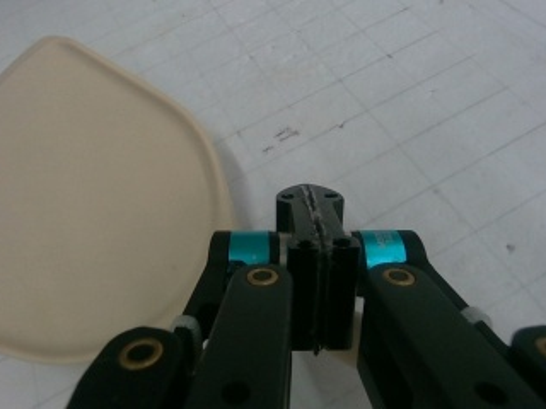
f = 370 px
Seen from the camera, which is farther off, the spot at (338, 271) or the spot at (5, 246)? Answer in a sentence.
The spot at (5, 246) is the more distant one.
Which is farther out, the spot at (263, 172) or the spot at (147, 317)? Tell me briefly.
The spot at (263, 172), by depth.
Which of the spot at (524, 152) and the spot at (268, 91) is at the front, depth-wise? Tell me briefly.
The spot at (524, 152), it seems.
